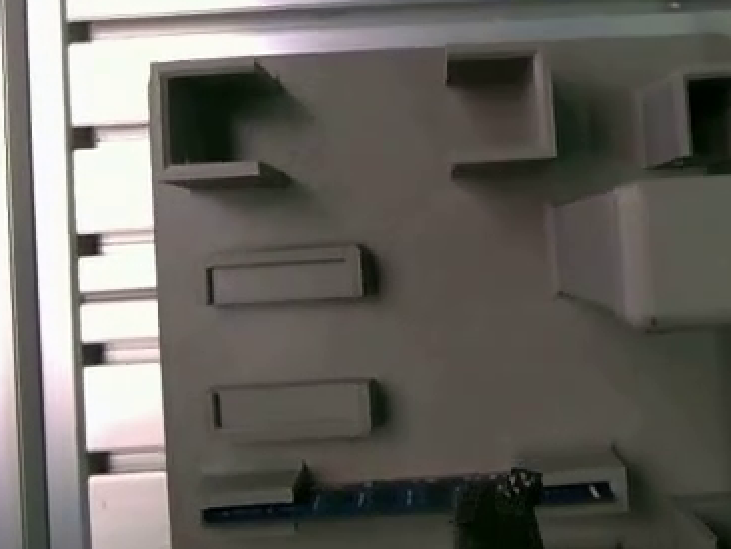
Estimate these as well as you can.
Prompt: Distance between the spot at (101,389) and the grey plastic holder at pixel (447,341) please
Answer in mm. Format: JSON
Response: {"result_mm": 128}

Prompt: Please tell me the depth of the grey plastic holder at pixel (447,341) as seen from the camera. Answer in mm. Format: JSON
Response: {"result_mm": 286}

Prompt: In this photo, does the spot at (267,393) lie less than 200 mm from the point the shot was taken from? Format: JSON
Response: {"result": false}

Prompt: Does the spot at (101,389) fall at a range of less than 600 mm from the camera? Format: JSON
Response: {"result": true}

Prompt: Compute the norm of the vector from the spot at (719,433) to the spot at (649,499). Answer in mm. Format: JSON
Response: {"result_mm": 35}

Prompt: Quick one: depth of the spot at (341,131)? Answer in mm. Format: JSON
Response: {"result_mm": 286}

